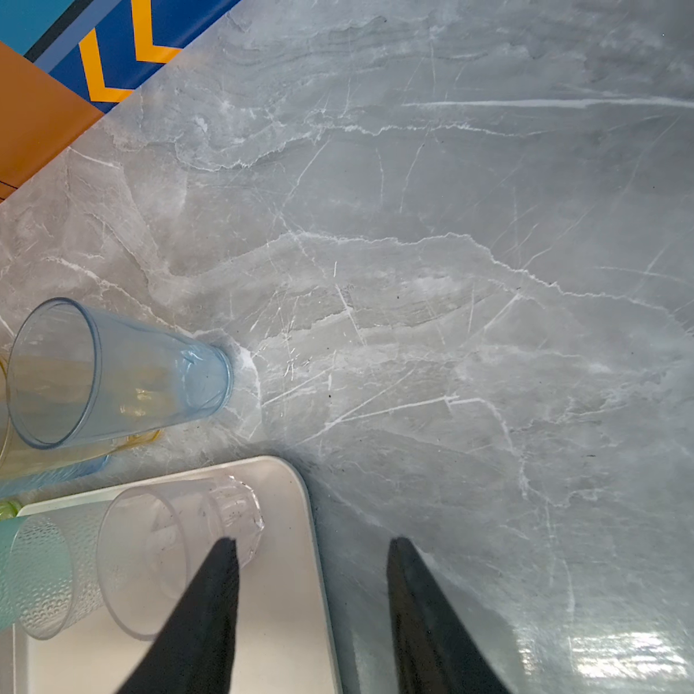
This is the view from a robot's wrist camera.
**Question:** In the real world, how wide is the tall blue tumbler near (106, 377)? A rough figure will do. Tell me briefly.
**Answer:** 72 mm, roughly.

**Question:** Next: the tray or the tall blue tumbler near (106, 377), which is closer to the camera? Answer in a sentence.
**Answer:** Pretty sure it's the tall blue tumbler.

